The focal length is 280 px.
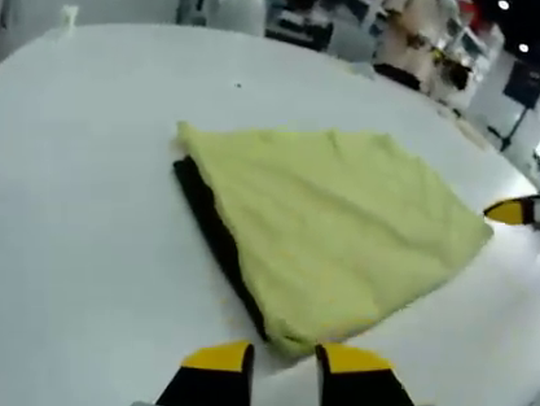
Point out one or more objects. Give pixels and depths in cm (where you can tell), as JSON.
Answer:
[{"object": "small cup", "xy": [67, 12]}, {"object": "white table", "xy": [31, 235]}, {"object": "yellow folded garment", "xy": [323, 223], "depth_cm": 22.6}]

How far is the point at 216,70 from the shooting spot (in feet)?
1.513

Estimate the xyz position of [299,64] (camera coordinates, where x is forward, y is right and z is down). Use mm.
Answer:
(708, 79, -392)

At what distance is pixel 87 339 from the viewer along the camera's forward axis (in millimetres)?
109

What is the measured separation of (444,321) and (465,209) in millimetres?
232

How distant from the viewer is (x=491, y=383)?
0.468 feet

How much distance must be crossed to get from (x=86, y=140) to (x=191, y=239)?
16.0 cm

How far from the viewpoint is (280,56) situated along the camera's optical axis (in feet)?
2.369

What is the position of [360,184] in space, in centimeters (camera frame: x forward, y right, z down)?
(29.4, 10.0, -2.1)

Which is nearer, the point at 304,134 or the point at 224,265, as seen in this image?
the point at 224,265

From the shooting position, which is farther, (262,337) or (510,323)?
(510,323)

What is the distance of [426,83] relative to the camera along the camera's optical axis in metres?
1.380

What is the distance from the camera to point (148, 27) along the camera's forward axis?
69.3cm

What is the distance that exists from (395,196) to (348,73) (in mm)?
735

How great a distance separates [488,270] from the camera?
0.864 ft

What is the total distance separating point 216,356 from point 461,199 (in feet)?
1.524

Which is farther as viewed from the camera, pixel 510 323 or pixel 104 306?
pixel 510 323

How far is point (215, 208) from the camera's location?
0.644 feet
